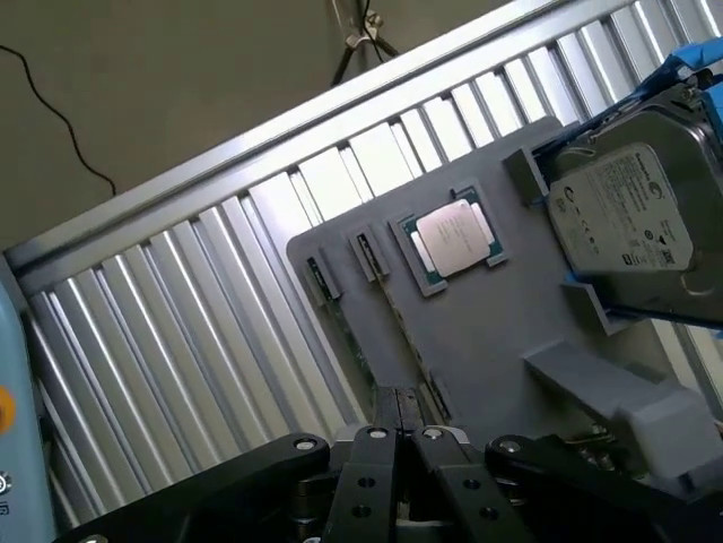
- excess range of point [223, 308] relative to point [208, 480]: 237 millimetres.
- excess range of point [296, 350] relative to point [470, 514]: 248 millimetres.
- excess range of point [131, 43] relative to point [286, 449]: 1120 millimetres.
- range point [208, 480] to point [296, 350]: 236 millimetres.
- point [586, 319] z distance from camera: 286 millimetres.
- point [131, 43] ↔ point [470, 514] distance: 1487 millimetres.
